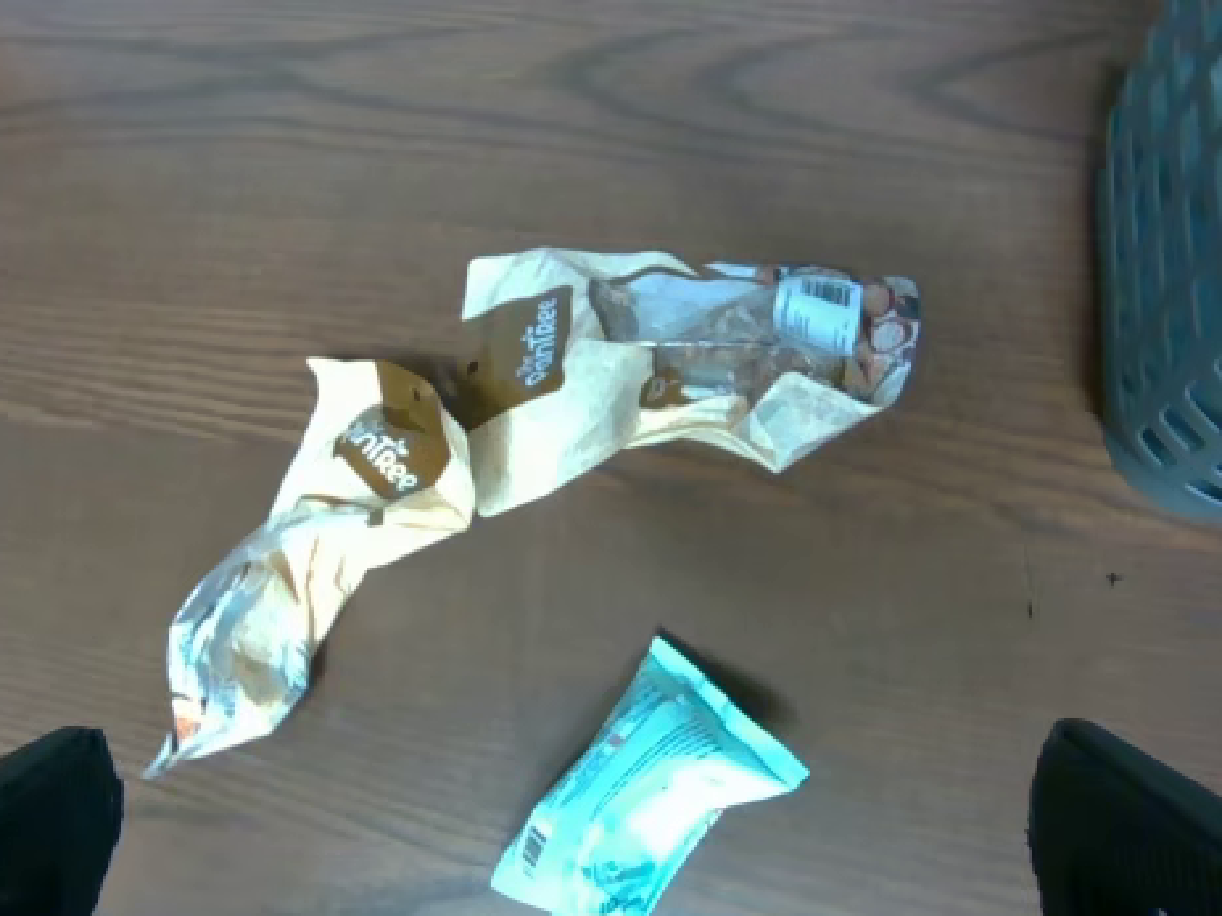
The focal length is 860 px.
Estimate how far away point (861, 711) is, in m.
0.37
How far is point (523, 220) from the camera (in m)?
0.48
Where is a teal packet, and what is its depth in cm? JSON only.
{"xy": [682, 761], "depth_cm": 33.7}
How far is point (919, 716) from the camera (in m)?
0.37
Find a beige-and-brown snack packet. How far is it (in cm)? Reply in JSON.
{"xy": [376, 489], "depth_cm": 39.0}
